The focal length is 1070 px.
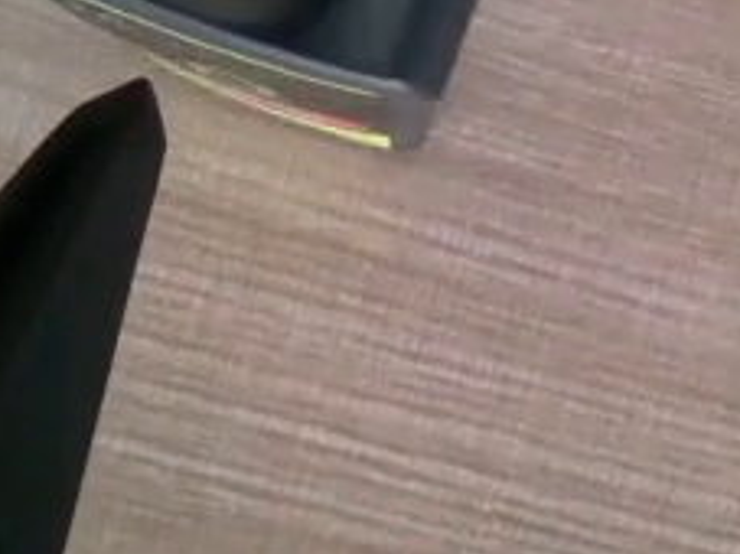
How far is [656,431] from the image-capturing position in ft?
0.767

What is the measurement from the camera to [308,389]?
23.4 centimetres

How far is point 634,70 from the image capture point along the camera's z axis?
23.2 cm

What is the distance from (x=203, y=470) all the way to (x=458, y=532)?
0.055 meters

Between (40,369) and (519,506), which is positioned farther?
(519,506)

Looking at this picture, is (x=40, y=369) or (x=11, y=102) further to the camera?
(x=11, y=102)

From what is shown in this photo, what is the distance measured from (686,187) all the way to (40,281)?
0.564 ft

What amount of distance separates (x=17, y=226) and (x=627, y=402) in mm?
165

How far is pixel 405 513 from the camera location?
0.771 ft

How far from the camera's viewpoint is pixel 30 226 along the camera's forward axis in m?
0.098

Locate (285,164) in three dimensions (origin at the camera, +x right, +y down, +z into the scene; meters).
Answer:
(-0.018, -0.025, 0.233)

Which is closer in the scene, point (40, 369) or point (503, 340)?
point (40, 369)

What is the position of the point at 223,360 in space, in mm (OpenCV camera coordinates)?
(-30, 17, 234)

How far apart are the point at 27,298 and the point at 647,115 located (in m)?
0.172

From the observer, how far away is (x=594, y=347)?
0.766 ft

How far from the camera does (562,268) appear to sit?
0.765 ft

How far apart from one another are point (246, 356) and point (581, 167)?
8.3 cm

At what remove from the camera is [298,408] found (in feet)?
0.768

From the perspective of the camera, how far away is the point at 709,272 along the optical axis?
23.3 centimetres

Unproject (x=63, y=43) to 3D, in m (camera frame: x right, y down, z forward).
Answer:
(-0.065, -0.050, 0.232)

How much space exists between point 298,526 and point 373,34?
0.130 metres
